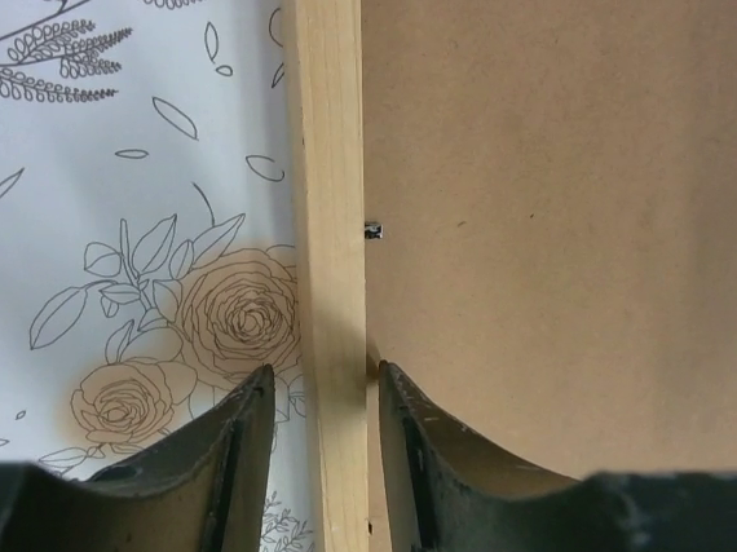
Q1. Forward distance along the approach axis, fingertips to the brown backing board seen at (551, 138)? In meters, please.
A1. Approx. 0.057 m

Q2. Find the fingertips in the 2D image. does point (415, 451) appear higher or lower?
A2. Lower

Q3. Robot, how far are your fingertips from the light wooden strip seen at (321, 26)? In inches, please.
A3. Approx. 3.6 in

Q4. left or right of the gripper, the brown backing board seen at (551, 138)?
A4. Right

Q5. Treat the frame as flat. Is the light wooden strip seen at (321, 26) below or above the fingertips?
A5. Above

